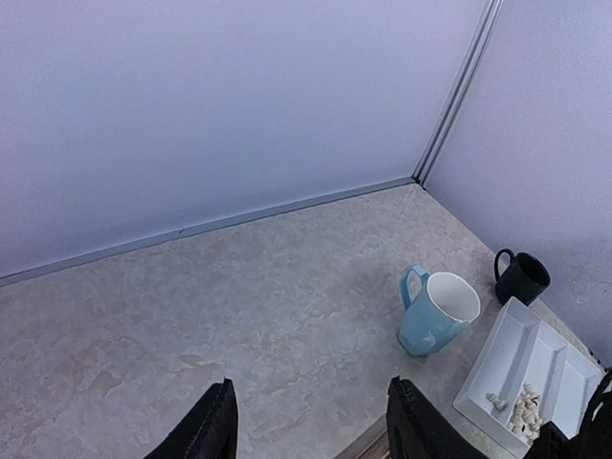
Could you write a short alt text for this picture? A robot gripper's view of a mottled countertop with two mugs and a compartment tray near the corner of pale partition walls.
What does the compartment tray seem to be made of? Probably plastic
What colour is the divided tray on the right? The divided tray is white.
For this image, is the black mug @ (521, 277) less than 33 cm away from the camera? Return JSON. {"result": false}
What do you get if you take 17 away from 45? Taking 17 away from 45 leaves 28.
